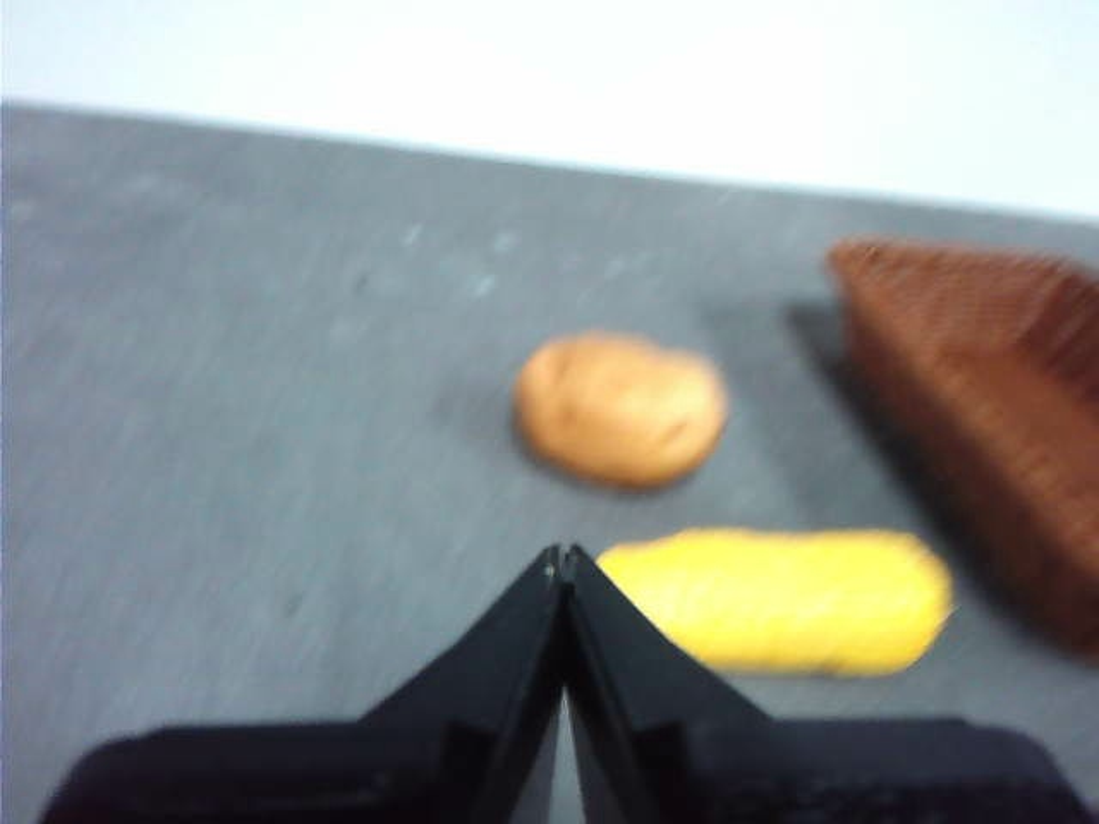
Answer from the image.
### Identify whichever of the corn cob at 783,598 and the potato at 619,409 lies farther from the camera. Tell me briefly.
It's the potato.

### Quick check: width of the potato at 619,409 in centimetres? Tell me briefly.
Looks like 9.2 cm.

